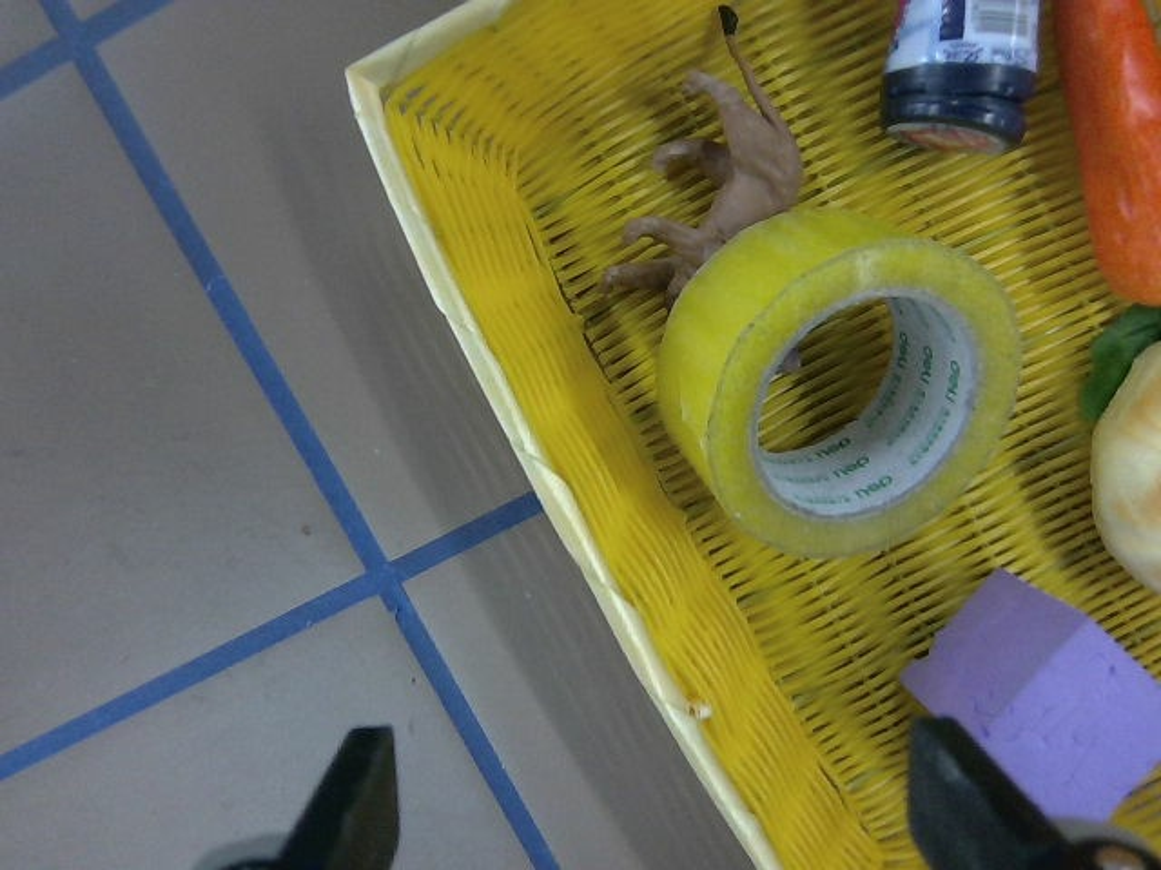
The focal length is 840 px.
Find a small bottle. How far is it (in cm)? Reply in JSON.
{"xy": [962, 62], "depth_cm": 27.2}
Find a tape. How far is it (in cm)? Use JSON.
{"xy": [848, 493], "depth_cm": 29.9}
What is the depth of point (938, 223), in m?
0.33
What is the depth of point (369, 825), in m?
0.13
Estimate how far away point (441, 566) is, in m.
0.35
